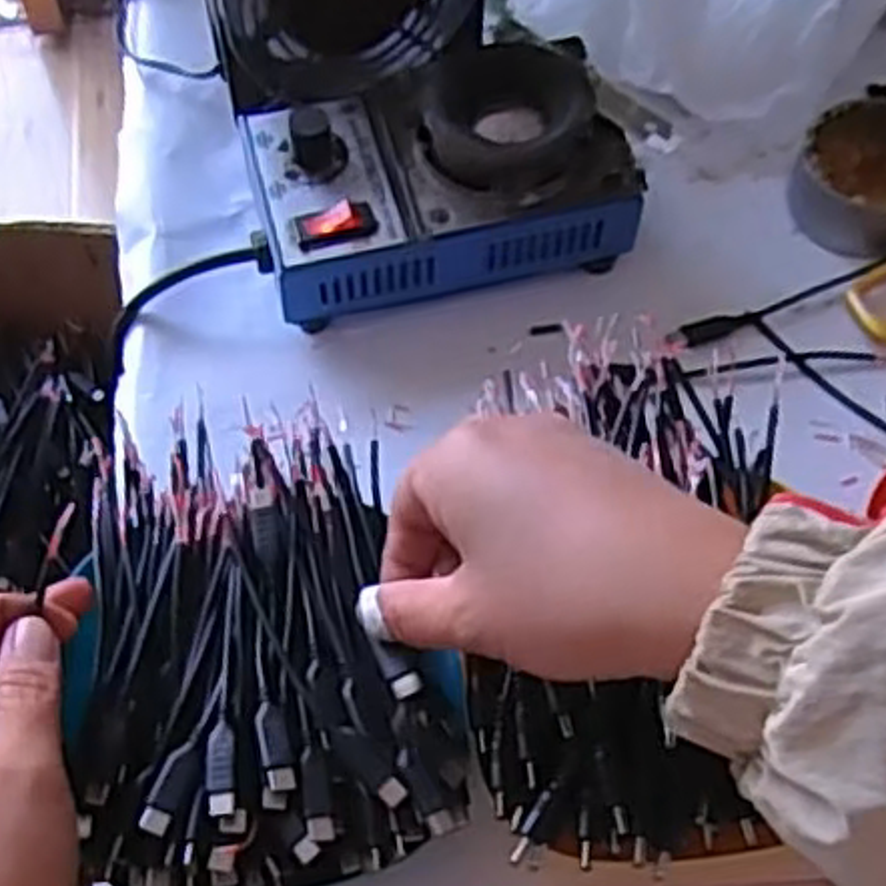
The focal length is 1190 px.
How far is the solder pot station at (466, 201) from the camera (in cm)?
49.2
